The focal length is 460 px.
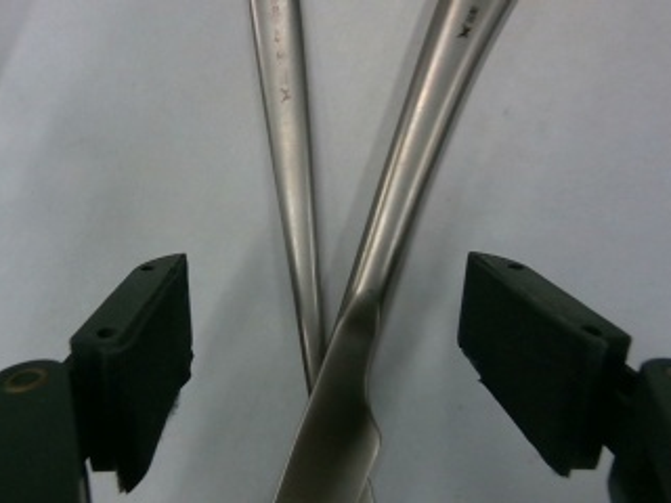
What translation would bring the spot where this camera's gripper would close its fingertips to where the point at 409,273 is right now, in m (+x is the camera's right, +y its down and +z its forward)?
(0.021, -0.002, 0.008)

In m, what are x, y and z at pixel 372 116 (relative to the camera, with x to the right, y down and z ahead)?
(0.009, -0.035, 0.120)

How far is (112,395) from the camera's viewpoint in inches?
2.36

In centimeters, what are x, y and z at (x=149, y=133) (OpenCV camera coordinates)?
(-5.1, -3.3, 12.1)

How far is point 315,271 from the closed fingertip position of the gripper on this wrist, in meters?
0.009

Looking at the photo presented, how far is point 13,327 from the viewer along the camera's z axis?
12.4 cm

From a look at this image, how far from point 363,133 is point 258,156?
0.093 ft

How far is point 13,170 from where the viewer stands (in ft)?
0.401

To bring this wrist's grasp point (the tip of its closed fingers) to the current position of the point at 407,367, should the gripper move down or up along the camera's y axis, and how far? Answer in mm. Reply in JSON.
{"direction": "down", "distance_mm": 23}

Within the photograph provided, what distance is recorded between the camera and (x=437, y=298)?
4.81 inches

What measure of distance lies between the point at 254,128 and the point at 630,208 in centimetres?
9.8

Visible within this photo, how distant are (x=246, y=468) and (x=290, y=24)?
0.121 m

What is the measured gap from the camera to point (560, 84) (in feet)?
0.391

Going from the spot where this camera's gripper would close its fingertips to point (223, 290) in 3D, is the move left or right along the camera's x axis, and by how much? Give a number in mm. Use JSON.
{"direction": "left", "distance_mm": 29}

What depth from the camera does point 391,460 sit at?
124mm

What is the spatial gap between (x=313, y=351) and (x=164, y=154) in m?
0.067

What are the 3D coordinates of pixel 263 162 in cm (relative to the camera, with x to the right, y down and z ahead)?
(-2.0, -2.4, 12.1)

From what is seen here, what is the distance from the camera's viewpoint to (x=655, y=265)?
0.121 meters

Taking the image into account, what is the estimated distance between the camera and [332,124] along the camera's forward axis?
12.1 cm

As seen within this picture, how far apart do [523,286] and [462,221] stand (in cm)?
4.2

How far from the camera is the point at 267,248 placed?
4.82 inches

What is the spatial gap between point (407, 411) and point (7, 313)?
4.64 inches
